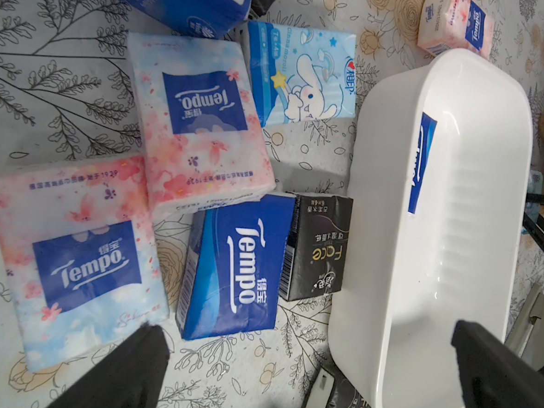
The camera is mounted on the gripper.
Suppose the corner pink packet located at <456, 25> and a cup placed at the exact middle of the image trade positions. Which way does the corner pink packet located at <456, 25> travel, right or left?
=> left
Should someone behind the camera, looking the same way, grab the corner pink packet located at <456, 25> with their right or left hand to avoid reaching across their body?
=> right
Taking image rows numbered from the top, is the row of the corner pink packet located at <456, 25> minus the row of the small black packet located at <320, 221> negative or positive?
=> negative
